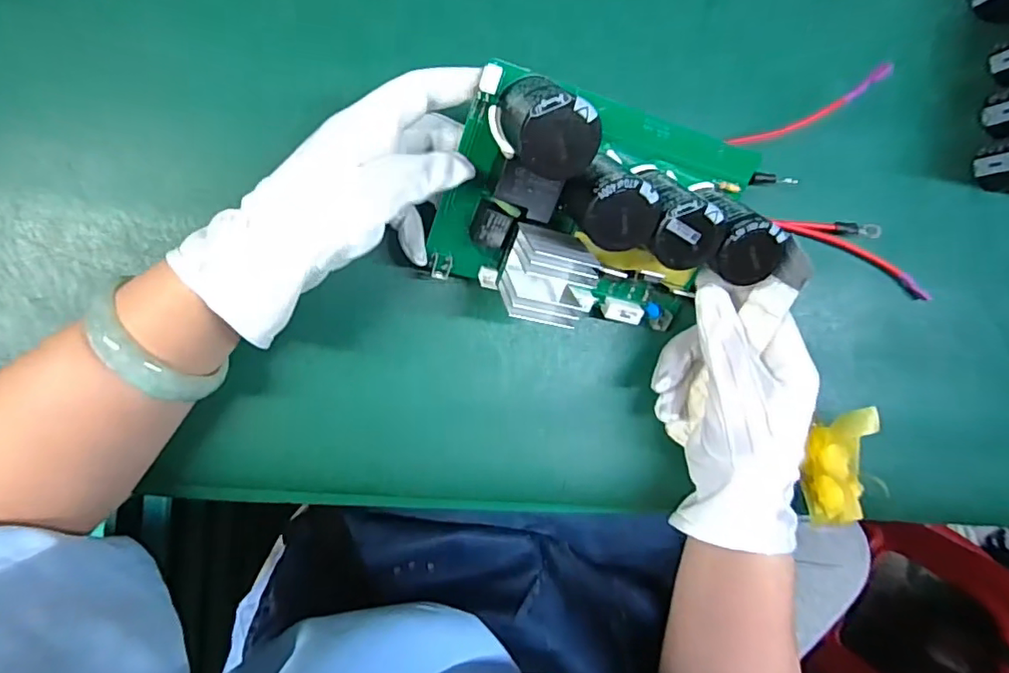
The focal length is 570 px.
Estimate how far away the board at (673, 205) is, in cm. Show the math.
Edges: (461, 142), (929, 300)
Real size ≈ 24.9 cm
Size in the image = √((929 - 461)² + (300 - 142)²) = 494 px
Distance = focal length · real size / size in the image = 570 · 24.9 / 494 = 28.7 cm
